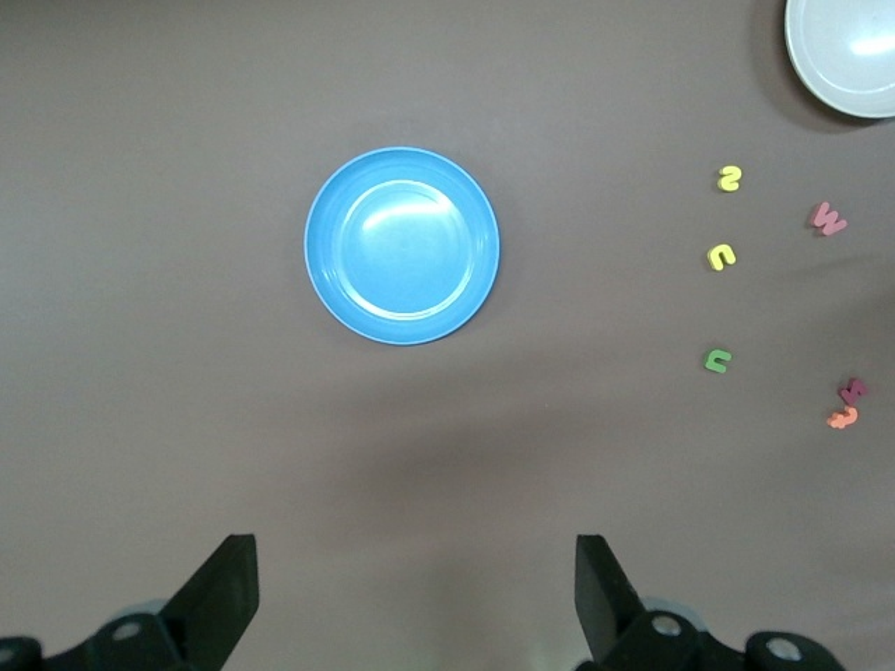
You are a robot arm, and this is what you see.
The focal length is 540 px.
From the end effector's own viewpoint, up or down to point at the blue plate @ (402, 241)?
up
Which way should I jog the tool to line it up with the blue plate @ (402, 241), left or right?
left
What's the distance to the blue plate @ (402, 241) from the camera position?
56.3 centimetres
